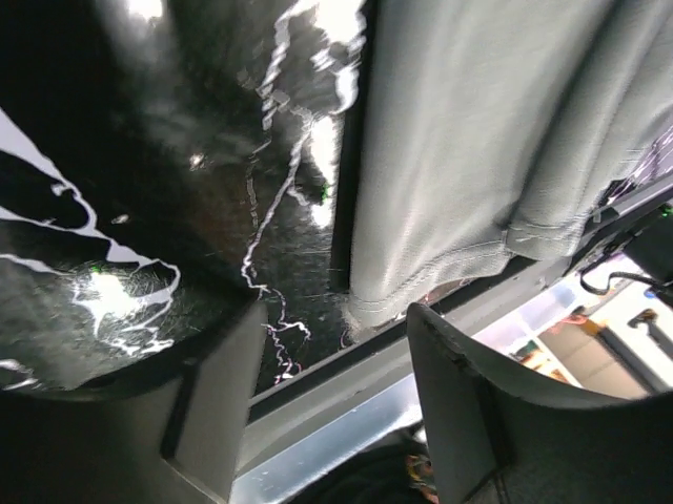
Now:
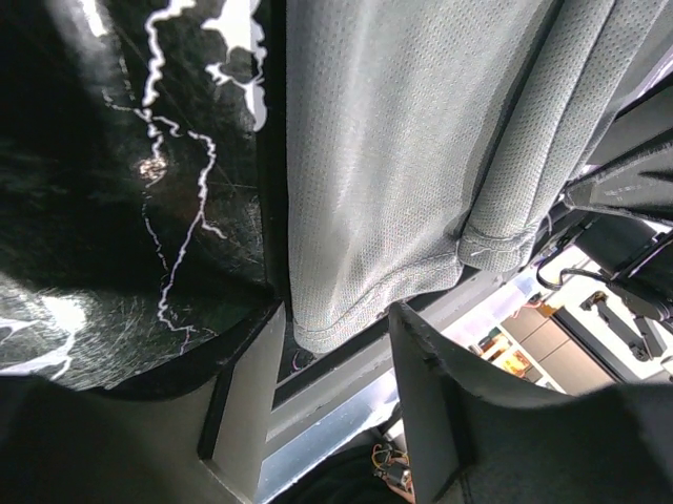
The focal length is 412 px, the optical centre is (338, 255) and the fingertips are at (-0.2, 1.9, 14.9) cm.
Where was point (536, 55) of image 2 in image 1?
[591, 50]
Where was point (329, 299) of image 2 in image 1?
[384, 272]
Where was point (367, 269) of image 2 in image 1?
[420, 248]
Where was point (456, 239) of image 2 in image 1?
[504, 228]
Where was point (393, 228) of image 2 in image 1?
[446, 211]
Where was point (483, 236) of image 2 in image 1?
[529, 224]
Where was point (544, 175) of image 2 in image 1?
[591, 167]
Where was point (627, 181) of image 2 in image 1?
out of view
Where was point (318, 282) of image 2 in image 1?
[375, 255]
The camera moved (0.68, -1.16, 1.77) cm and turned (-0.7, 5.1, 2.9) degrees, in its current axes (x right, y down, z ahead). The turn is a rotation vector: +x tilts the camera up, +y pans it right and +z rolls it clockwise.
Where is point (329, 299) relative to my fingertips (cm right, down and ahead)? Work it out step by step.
In image 1: (384, 272)
Lens distortion: small
Without the rotation = (384, 272) rotated by (0.7, -5.1, -2.9) degrees = (348, 265)
Shift in y = 265 - 299 = -34 px
Pixels from centre = 265 - 255 = 10 px
Depth = (focal length * move down - pixels from centre * move ahead) / shift = (412 * (-1.16) - 10 * 1.77) / (-34) = (-477.92 - 17.7) / (-34) = -495.62 / (-34) = 14.6 cm
Right of the camera = (x - centre x) * depth / focal length = (329 - 338) * 14.6 / 412 = -0.3 cm
Down from the camera = (y - centre y) * depth / focal length = (299 - 255) * 14.6 / 412 = 1.6 cm
From the fingertips = (right, down, depth) - fingertips = (-0.3, 1.6, 14.6) - (-0.2, 1.9, 14.9) = (-0.1, -0.3, -0.3) cm
Is that point where the fingertips would close? yes
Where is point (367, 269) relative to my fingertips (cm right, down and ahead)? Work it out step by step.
In image 1: (420, 248)
Lens distortion: small
Without the rotation = (420, 248) rotated by (0.7, -5.1, -2.9) degrees = (382, 240)
Shift in y = 240 - 269 = -29 px
Pixels from centre = 240 - 255 = -15 px
Depth = (focal length * move down - pixels from centre * move ahead) / shift = (412 * (-1.16) - (-15) * 1.77) / (-29) = (-477.92 - (-26.55)) / (-29) = -451.37 / (-29) = 15.6 cm
Right of the camera = (x - centre x) * depth / focal length = (367 - 338) * 15.6 / 412 = 1.1 cm
Down from the camera = (y - centre y) * depth / focal length = (269 - 255) * 15.6 / 412 = 0.5 cm
From the fingertips = (right, down, depth) - fingertips = (1.1, 0.5, 15.6) - (-0.2, 1.9, 14.9) = (1.3, -1.4, 0.7) cm
Is that point where the fingertips would close? no
